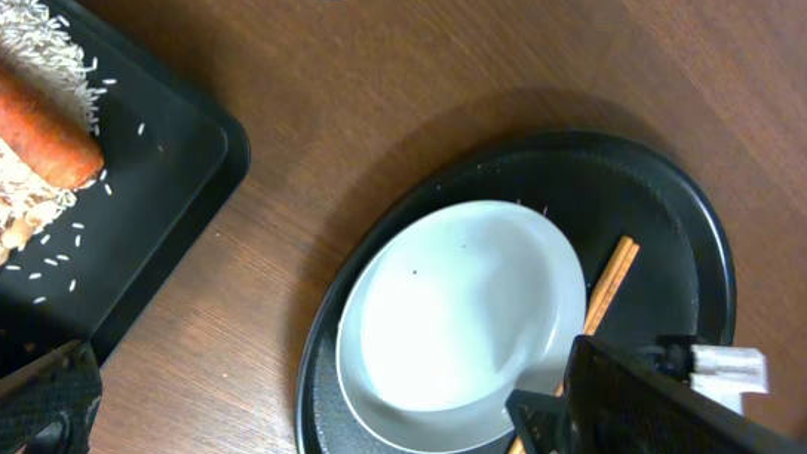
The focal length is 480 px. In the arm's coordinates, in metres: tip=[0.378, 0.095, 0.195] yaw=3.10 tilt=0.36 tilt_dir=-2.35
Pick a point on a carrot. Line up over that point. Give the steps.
Carrot: pixel (43, 135)
Spot straight below the gripper: (250, 186)
Gap right in the image ≈ -0.098 m
Gap up in the image ≈ 0.034 m
Image right, in the arm's axes = (cos(yaw), sin(yaw)) = (cos(3.10), sin(3.10)) = (-0.999, 0.042)
Image up, in the arm's axes = (-sin(yaw), cos(yaw)) = (-0.042, -0.999)
Move = gap right · image right + gap up · image up = -0.098 · (-0.999, 0.042) + 0.034 · (-0.042, -0.999) = (0.096, -0.038) m
Target = tip + move = (0.378, 0.095) + (0.096, -0.038) = (0.474, 0.057) m
Distance to move = √(0.096² + (-0.038)²) = 0.103 m
Already lined up (within 0.02 m)? 0.103 ≥ 0.02, so no
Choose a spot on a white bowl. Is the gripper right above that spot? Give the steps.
White bowl: pixel (462, 324)
Spot straight below the gripper: (250, 186)
Gap right in the image ≈ 0.146 m
Gap up in the image ≈ -0.105 m
Image right, in the arm's axes = (cos(yaw), sin(yaw)) = (cos(3.10), sin(3.10)) = (-0.999, 0.042)
Image up, in the arm's axes = (-sin(yaw), cos(yaw)) = (-0.042, -0.999)
Move = gap right · image right + gap up · image up = 0.146 · (-0.999, 0.042) + (-0.105) · (-0.042, -0.999) = (-0.141, 0.111) m
Target = tip + move = (0.378, 0.095) + (-0.141, 0.111) = (0.237, 0.206) m
Distance to move = √((-0.141)² + 0.111²) = 0.179 m
Lined up (within 0.02 m)? 0.179 ≥ 0.02, so no
